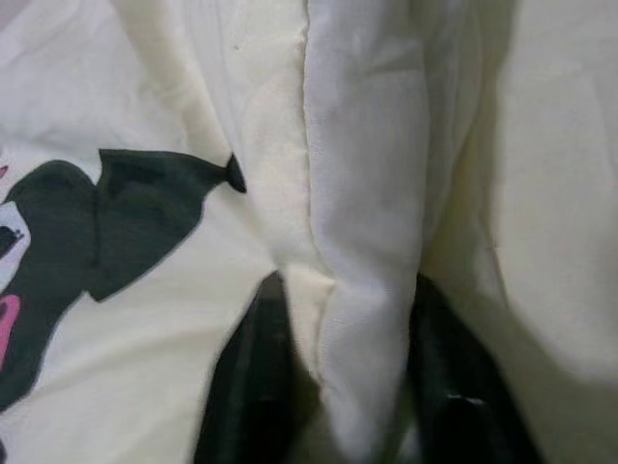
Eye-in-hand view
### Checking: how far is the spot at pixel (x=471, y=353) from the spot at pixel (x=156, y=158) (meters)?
0.115 meters

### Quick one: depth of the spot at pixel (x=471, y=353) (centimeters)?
6.9 centimeters

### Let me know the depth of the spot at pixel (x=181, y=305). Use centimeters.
11.5 centimeters

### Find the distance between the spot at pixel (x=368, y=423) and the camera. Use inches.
2.7 inches

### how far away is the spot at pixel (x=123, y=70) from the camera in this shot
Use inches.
6.0 inches

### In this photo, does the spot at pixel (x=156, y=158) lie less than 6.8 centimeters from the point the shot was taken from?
nope

